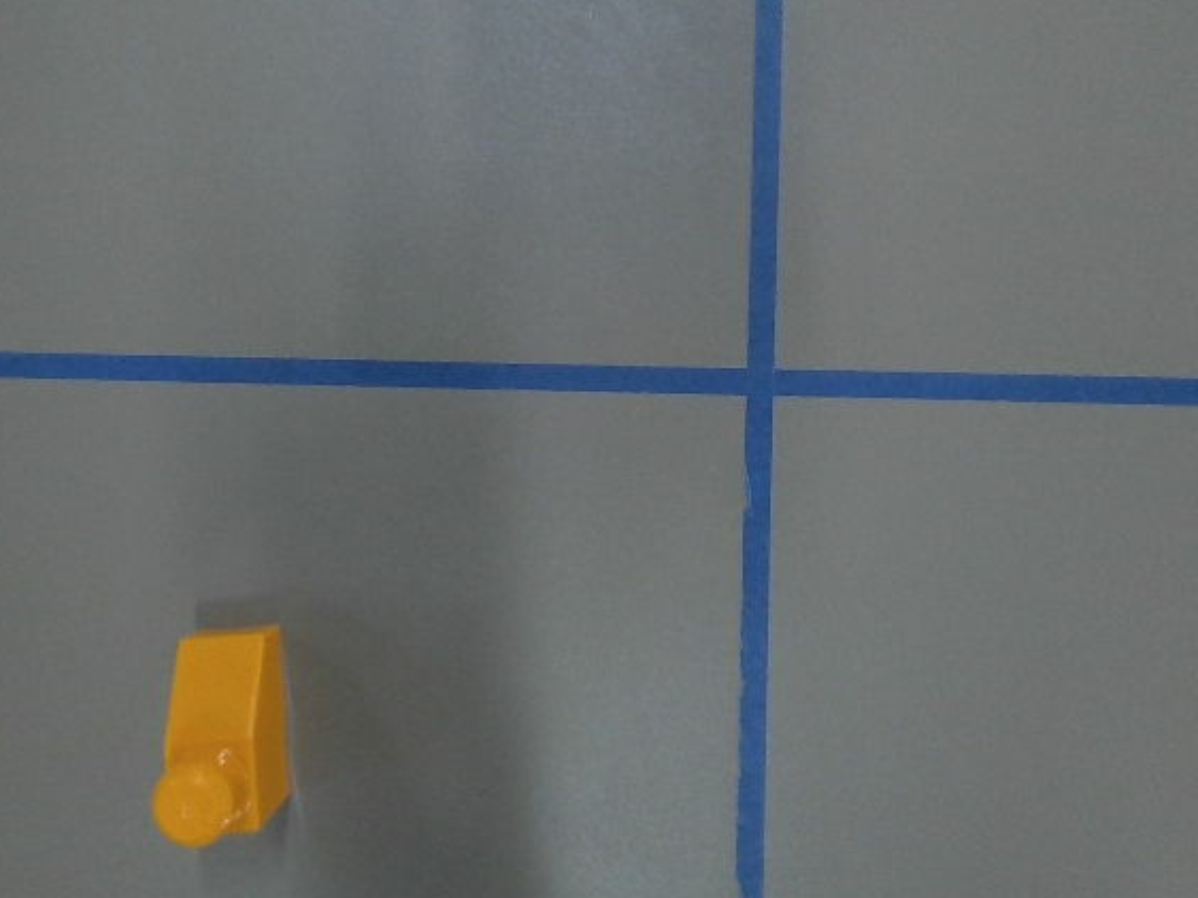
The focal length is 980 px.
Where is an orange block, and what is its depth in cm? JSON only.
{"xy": [226, 782], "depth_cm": 31.5}
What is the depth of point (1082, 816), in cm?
34.8
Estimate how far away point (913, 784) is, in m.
0.35
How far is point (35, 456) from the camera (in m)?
0.37
